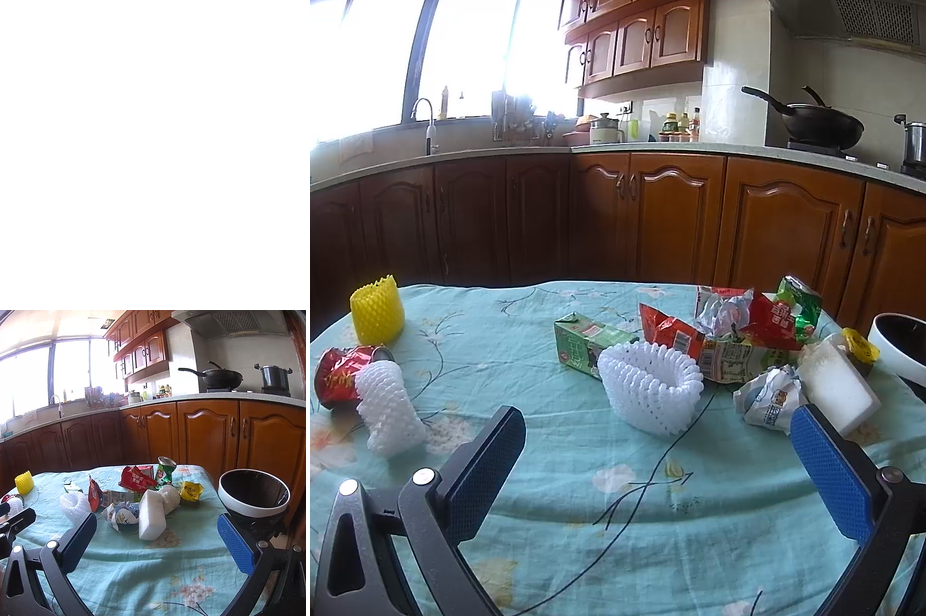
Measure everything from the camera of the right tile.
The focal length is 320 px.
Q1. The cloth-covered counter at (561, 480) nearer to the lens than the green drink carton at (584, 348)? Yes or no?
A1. Yes.

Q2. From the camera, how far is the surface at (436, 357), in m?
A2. 0.389 metres.

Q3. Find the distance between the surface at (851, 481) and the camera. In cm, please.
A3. 5.8 centimetres.

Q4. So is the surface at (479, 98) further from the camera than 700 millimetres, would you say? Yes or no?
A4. Yes.

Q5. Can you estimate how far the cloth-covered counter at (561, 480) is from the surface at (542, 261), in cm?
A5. 153.6 centimetres.

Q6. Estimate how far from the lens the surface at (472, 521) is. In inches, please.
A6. 2.7 inches.

